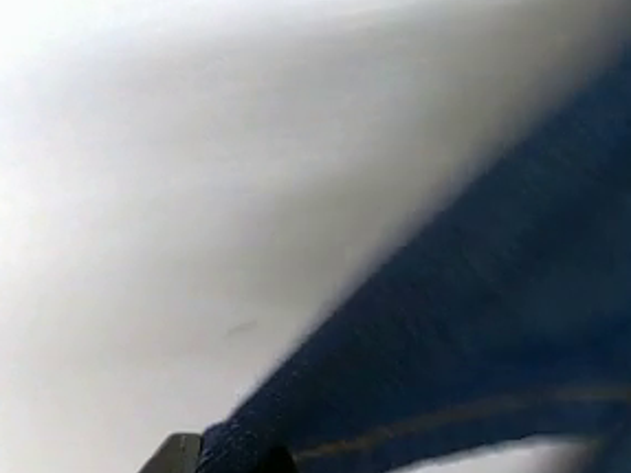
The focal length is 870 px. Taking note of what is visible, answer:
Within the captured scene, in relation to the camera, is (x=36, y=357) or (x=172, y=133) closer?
(x=172, y=133)

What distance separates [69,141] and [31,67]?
0.021 metres

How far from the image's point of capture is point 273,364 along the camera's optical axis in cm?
26.3

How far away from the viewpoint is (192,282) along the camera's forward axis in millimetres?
252

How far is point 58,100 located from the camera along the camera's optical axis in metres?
0.231

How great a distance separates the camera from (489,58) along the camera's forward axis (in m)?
0.218

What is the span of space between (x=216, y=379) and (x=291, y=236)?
0.056 metres

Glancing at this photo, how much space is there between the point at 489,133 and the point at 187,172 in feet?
0.260

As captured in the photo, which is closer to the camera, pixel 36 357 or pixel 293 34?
pixel 293 34

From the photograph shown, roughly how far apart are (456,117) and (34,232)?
0.401 feet

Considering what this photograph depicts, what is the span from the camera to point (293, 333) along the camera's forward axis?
0.257 m

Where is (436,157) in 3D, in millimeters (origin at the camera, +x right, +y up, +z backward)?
(31, 20, -229)

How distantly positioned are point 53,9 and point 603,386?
18.0 centimetres

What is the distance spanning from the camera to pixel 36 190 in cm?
24.3

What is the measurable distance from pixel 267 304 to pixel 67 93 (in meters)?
0.080

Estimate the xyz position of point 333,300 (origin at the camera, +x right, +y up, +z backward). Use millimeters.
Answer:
(5, -19, -250)

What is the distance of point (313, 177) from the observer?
0.770 feet

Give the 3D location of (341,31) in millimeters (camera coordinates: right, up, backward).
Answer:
(6, 49, -218)

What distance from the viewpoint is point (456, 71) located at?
0.220m

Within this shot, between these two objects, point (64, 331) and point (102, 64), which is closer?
point (102, 64)

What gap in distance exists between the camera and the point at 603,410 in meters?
0.255
